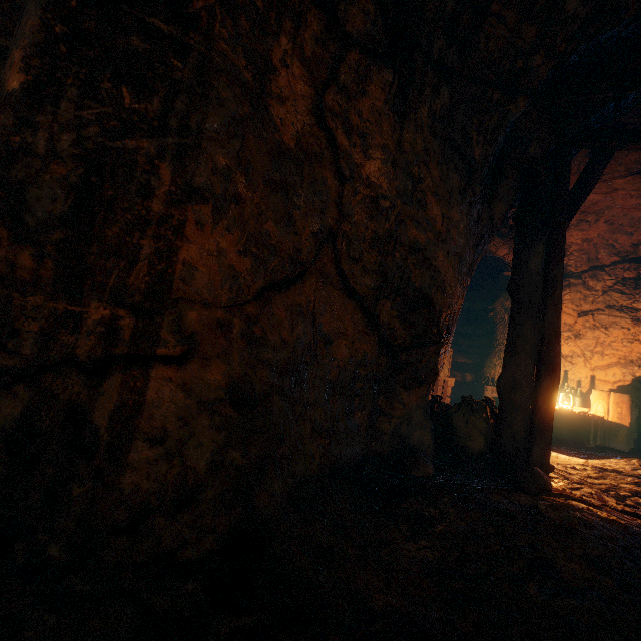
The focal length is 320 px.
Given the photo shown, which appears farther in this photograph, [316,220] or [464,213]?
[464,213]

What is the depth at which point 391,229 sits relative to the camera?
2.85 metres

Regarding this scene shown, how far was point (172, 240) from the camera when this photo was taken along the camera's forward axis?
151cm

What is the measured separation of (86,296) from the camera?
1.42 m

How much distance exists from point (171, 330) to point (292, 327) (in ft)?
2.88

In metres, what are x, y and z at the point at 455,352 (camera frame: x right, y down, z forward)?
(4.04, 0.95, 9.61)

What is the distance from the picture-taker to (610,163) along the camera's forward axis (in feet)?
16.1

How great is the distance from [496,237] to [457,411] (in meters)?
4.09

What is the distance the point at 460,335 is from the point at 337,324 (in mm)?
7961

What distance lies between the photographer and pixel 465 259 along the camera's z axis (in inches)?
140

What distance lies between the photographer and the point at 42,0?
139cm

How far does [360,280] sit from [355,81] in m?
1.48

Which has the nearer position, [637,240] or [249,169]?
[249,169]

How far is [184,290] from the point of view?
4.90 ft

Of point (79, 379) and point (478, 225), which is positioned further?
point (478, 225)

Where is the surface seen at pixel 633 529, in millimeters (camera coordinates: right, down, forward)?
(2270, 1514, 2324)

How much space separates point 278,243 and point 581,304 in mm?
8270

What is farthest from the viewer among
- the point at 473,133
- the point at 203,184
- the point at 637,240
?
the point at 637,240

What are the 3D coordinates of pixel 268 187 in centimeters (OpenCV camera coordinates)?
(-32, -82, 198)

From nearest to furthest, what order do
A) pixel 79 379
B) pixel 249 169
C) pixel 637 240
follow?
pixel 79 379 → pixel 249 169 → pixel 637 240

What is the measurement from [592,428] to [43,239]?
8.24m

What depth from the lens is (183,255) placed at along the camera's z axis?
1.52m

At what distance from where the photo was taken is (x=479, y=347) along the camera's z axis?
920 centimetres
